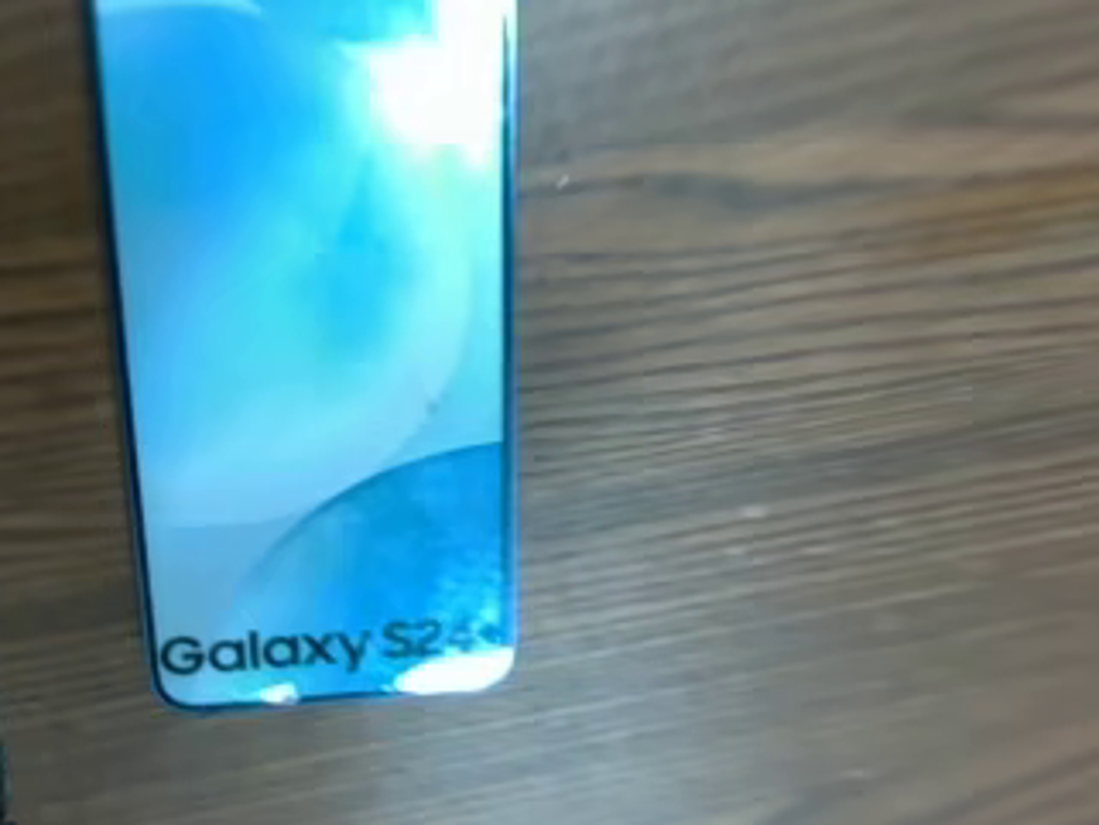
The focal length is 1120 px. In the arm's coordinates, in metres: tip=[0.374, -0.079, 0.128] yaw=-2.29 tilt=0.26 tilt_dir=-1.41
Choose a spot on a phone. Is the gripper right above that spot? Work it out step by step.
Phone: at (302, 32)
Spot straight below the gripper: (421, 335)
Error right in the image: about -0.020 m
Error up in the image: about 0.057 m
Image right, in the arm's axes = (cos(yaw), sin(yaw)) = (cos(-2.29), sin(-2.29)) = (-0.659, -0.752)
Image up, in the arm's axes = (-sin(yaw), cos(yaw)) = (0.752, -0.659)
Move = error right * image right + error up * image up = -0.020 * (-0.659, -0.752) + 0.057 * (0.752, -0.659) = (0.056, -0.023) m
New position = tip + move = (0.374, -0.079) + (0.056, -0.023) = (0.430, -0.102) m
Distance to move = sqrt(0.056^2 + (-0.023)^2) = 0.061 m
Lined up (within 0.02 m)? 0.061 >= 0.02, so no
